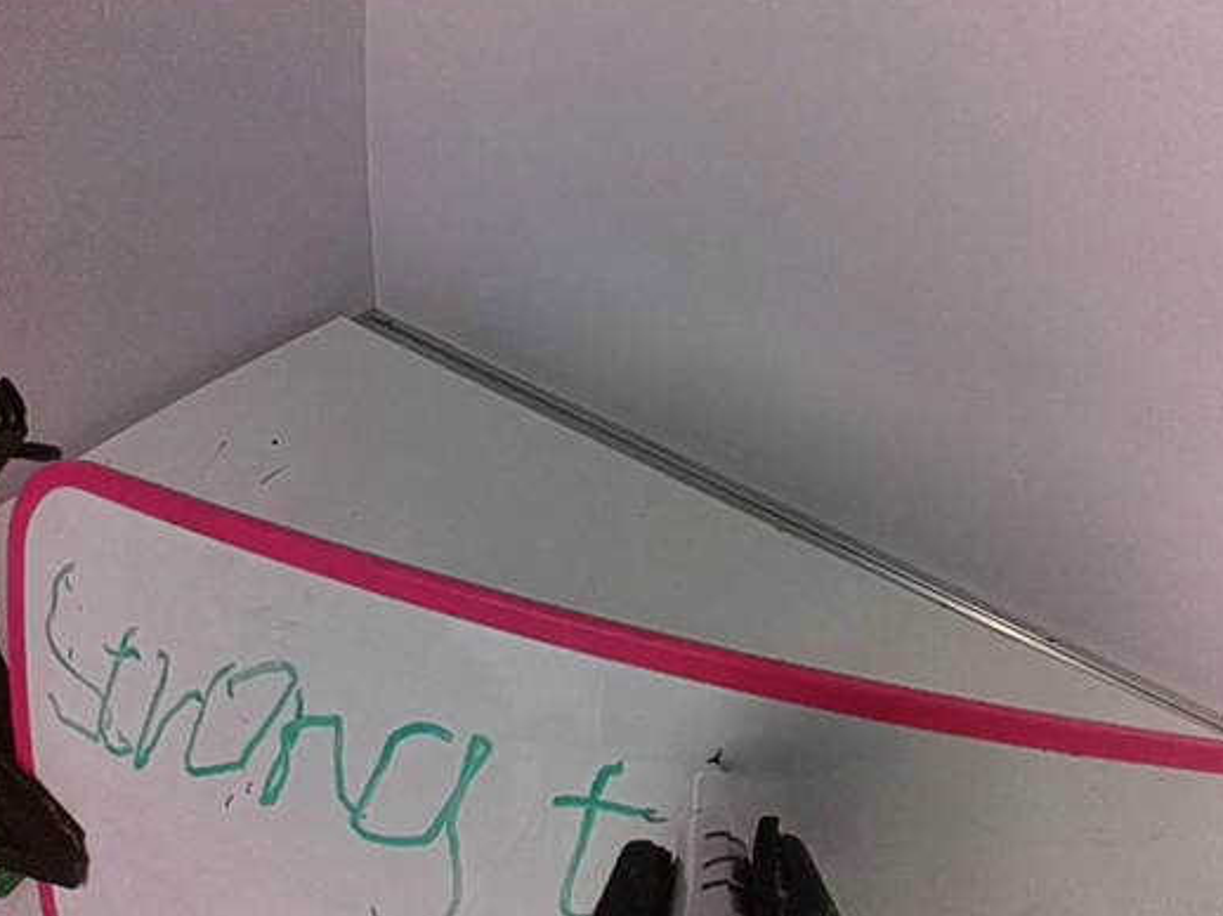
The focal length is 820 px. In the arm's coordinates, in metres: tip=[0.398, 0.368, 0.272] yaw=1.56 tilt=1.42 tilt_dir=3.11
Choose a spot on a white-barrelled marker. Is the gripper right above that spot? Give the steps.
White-barrelled marker: pixel (707, 874)
Spot straight below the gripper: (726, 871)
Gap right in the picture: about -0.004 m
Gap up in the picture: about -0.006 m
Picture right, in the arm's axes = (cos(yaw), sin(yaw)) = (cos(1.56), sin(1.56)) = (0.011, 1.000)
Picture up, in the arm's axes = (-sin(yaw), cos(yaw)) = (-1.000, 0.011)
Move = gap right * picture right + gap up * picture up = -0.004 * (0.011, 1.000) + (-0.006) * (-1.000, 0.011) = (0.006, -0.004) m
Goal = tip + move = (0.398, 0.368) + (0.006, -0.004) = (0.404, 0.364) m
Length of the move = sqrt(0.006^2 + (-0.004)^2) = 0.007 m
Lined up (within 0.02 m)? 0.007 < 0.02, so yes
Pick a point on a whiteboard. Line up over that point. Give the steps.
Whiteboard: pixel (1056, 891)
Spot straight below the gripper: (726, 871)
Gap right in the picture: about 0.080 m
Gap up in the picture: about 0.020 m (as if seen from straight overhead; perspective puts the point's pixel below the landing spot)
Picture right, in the arm's axes = (cos(yaw), sin(yaw)) = (cos(1.56), sin(1.56)) = (0.011, 1.000)
Picture up, in the arm's axes = (-sin(yaw), cos(yaw)) = (-1.000, 0.011)
Move = gap right * picture right + gap up * picture up = 0.080 * (0.011, 1.000) + 0.020 * (-1.000, 0.011) = (-0.019, 0.080) m
Goal = tip + move = (0.398, 0.368) + (-0.019, 0.080) = (0.379, 0.448) m
Length of the move = sqrt((-0.019)^2 + 0.080^2) = 0.082 m
Already lined up (within 0.02 m)? 0.082 >= 0.02, so no
